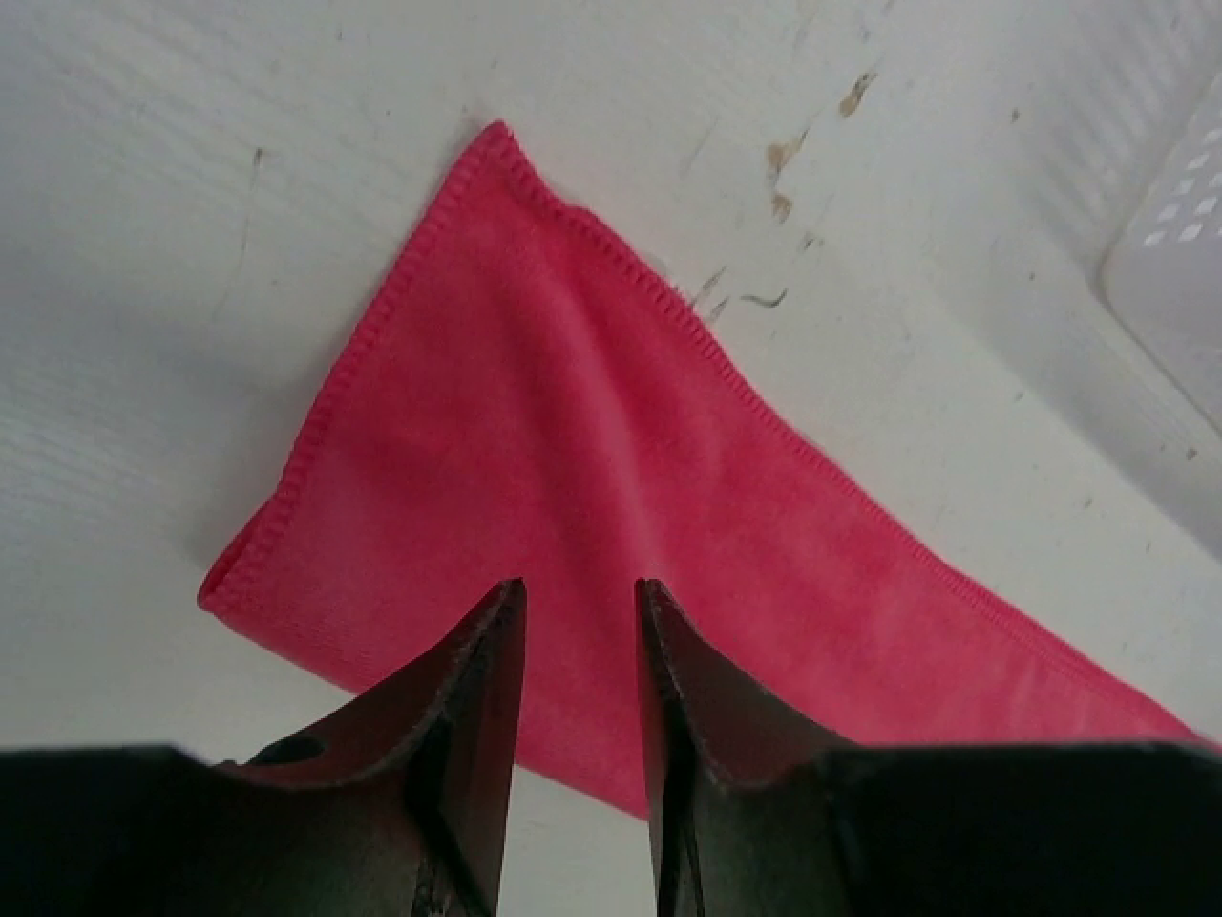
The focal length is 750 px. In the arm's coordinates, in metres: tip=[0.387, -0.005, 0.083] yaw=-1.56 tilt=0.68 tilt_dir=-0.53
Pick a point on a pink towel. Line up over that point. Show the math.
Pink towel: pixel (527, 411)
Spot straight below the gripper: (496, 488)
Error right in the picture ≈ 0.009 m
Error up in the picture ≈ 0.022 m
Picture right, in the arm's axes = (cos(yaw), sin(yaw)) = (cos(-1.56), sin(-1.56)) = (0.011, -1.000)
Picture up, in the arm's axes = (-sin(yaw), cos(yaw)) = (1.000, 0.011)
Move = error right × picture right + error up × picture up = 0.009 × (0.011, -1.000) + 0.022 × (1.000, 0.011) = (0.022, -0.009) m
Goal = tip + move = (0.387, -0.005) + (0.022, -0.009) = (0.409, -0.014) m
Length of the move = √(0.022² + (-0.009)²) = 0.024 m
Lined up before the move (within 0.02 m)? 0.024 ≥ 0.02, so no
